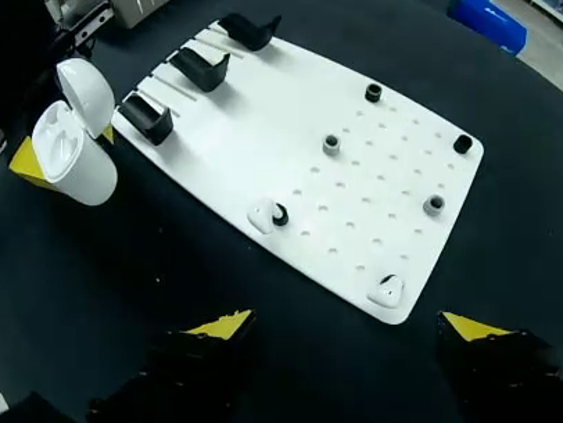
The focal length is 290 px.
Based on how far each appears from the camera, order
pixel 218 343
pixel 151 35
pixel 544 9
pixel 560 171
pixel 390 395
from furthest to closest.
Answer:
pixel 544 9 > pixel 151 35 > pixel 560 171 > pixel 390 395 > pixel 218 343

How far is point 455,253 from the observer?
17.2cm

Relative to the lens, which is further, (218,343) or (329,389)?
(329,389)

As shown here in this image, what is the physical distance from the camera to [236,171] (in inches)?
7.93

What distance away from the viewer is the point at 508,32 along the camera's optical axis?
720 millimetres

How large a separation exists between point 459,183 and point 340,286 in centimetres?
11.2

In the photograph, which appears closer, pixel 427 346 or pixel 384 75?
pixel 427 346

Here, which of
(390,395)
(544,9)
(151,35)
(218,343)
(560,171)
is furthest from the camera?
(544,9)

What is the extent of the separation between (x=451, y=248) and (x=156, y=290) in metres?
0.21

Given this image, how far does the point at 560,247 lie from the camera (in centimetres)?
15.8

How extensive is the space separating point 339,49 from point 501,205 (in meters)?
0.20

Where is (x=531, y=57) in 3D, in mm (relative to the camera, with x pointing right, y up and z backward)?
(1617, 1080, -1223)

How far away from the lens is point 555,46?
127.0 centimetres

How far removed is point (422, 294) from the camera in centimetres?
16.6

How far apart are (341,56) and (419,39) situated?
97 mm

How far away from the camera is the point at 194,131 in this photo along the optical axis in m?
0.22

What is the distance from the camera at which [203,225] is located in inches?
7.86

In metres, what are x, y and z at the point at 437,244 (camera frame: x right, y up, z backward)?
(0.099, -0.022, -0.168)

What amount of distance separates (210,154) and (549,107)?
13.84 inches

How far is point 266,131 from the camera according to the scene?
21.0cm

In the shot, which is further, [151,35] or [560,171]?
[151,35]

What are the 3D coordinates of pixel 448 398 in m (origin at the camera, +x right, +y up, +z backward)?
(0.101, -0.126, -0.139)

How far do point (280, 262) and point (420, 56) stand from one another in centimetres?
23.8
